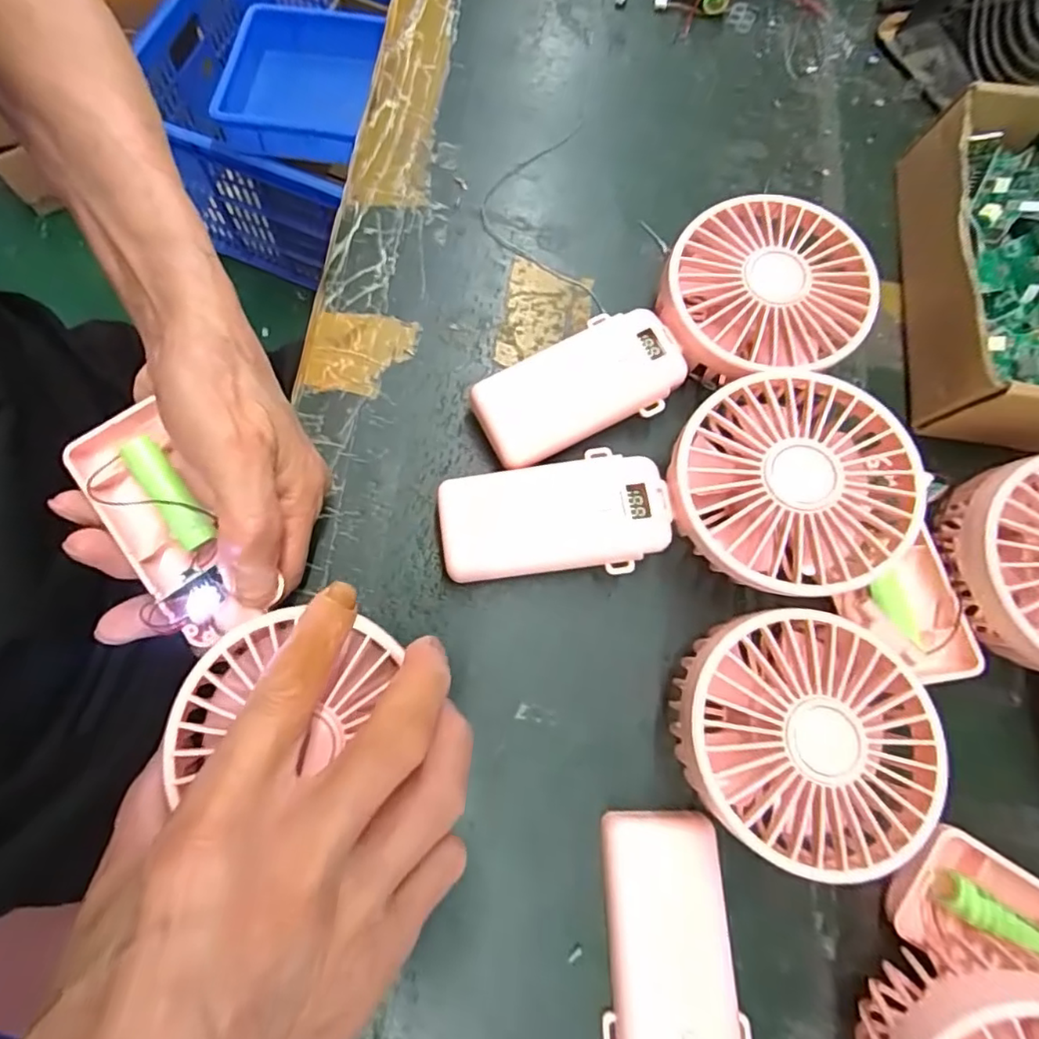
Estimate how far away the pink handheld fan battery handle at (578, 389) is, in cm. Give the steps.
Opposite edges: (487, 438), (674, 338)
True span ~ 10.0 cm
Apparent span = sqrt((674 - 487)**2 + (438 - 338)**2) = 212 px
Focal length ~ 600 px
Depth = focal length * true span / apparent span = 600 * 10.0 / 212 = 28.3 cm
